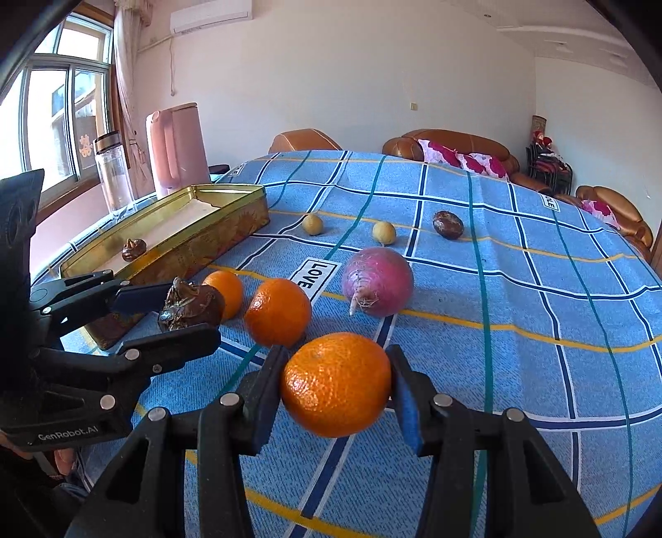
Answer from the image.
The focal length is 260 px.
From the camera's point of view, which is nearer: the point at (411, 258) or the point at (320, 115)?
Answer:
The point at (411, 258).
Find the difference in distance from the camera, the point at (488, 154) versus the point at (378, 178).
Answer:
6.6 ft.
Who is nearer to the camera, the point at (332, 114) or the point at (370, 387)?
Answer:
The point at (370, 387).
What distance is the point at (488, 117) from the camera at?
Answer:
7.9 ft.
